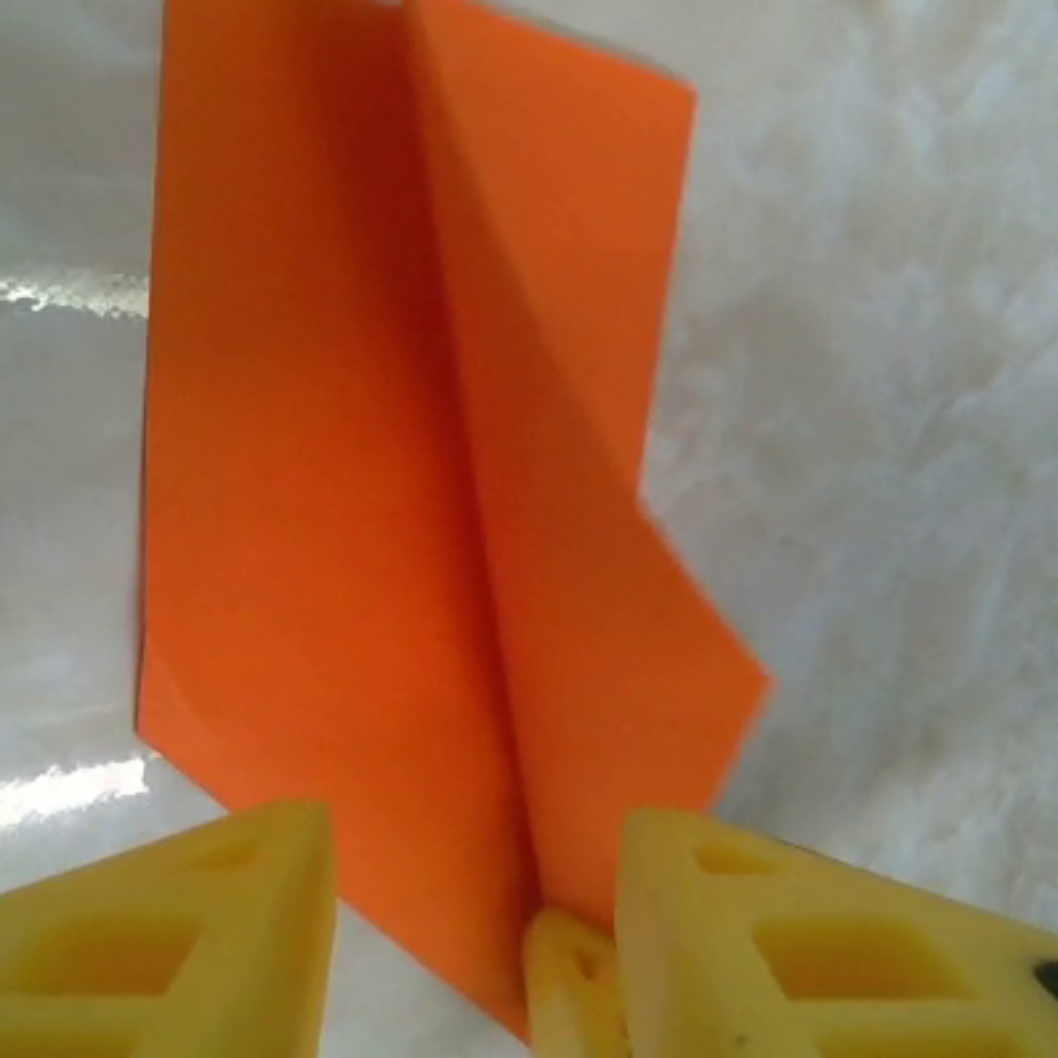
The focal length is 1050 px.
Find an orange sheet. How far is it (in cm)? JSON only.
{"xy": [423, 620], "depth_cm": 16.3}
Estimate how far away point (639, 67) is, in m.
0.170
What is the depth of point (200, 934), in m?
0.068
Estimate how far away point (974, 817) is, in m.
0.353
